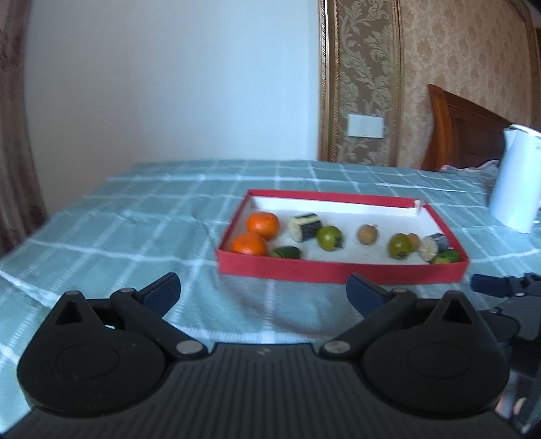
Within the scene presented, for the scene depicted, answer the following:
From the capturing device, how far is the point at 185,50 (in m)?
0.742

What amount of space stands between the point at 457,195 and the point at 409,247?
16.38 inches

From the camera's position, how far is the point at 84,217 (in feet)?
1.310

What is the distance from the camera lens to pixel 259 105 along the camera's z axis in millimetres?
887

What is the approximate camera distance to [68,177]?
823 millimetres

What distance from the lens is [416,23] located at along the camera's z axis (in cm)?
78.4

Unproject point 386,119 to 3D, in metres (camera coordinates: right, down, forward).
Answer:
(0.516, -0.398, 0.918)

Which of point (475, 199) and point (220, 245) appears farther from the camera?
point (475, 199)

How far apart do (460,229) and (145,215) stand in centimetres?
58.0

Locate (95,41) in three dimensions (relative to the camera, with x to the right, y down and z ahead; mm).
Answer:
(-644, -660, 631)

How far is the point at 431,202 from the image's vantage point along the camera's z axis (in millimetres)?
473

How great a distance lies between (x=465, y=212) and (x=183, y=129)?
0.923m

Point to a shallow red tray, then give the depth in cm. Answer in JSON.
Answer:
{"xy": [337, 270], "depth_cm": 24.9}

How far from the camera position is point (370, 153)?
965 millimetres

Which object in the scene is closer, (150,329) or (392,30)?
(150,329)

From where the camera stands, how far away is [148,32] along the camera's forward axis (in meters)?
0.676

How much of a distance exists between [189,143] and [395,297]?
923mm

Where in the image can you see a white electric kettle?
(516, 182)
